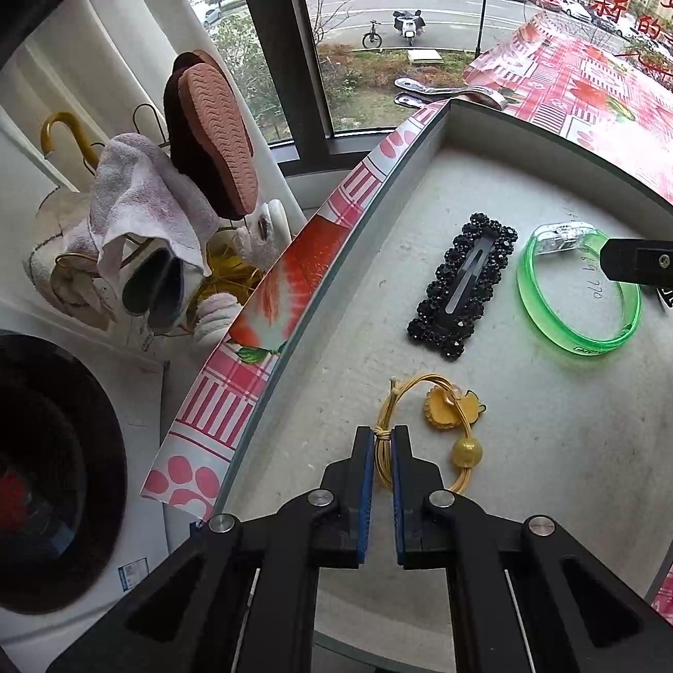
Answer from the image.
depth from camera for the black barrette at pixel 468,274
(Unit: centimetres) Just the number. 15.0
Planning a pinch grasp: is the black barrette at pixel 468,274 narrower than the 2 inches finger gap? yes
